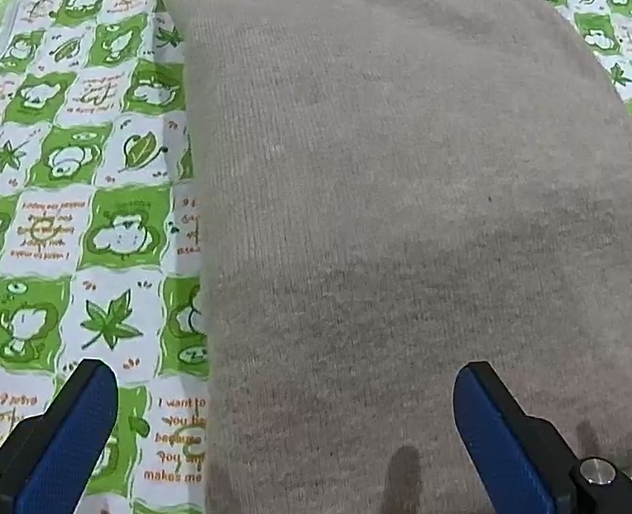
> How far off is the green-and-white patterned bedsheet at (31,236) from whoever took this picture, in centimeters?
21.4
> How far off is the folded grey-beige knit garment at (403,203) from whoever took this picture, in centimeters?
16.8
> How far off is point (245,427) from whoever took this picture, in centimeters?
14.0
